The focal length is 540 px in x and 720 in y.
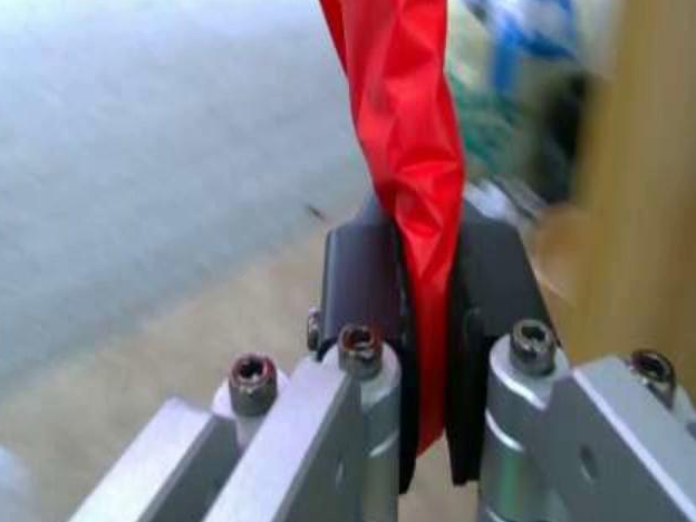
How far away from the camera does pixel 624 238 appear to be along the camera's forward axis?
300mm

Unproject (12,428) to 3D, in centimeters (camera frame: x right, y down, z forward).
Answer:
(-38.1, 14.2, 63.3)

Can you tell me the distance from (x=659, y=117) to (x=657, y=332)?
0.167 metres

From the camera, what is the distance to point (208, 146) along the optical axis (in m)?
1.176

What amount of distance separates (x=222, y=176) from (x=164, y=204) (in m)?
0.122

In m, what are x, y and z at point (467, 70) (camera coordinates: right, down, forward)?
(0.204, -0.243, 0.901)

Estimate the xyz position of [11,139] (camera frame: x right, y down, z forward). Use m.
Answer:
(-0.753, -0.205, 1.219)

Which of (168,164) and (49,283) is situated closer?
(49,283)

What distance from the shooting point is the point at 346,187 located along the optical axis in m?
1.036

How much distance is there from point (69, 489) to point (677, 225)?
0.583 meters

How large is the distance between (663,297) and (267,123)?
99.7 centimetres

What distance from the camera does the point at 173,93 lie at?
4.528 ft

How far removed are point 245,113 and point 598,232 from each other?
1087 millimetres

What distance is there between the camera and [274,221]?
38.21 inches

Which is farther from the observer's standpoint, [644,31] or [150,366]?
[150,366]

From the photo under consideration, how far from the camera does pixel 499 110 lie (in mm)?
904

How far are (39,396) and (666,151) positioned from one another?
68.1 cm

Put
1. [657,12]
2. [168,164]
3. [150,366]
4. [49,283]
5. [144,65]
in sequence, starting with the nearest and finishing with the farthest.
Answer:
[657,12], [150,366], [49,283], [168,164], [144,65]

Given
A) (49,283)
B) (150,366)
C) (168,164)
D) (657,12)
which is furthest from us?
(168,164)

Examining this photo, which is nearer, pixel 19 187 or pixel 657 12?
pixel 657 12

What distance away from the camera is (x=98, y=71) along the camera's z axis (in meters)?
1.492

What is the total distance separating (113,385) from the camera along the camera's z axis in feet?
2.180

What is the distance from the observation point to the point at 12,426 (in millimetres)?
636
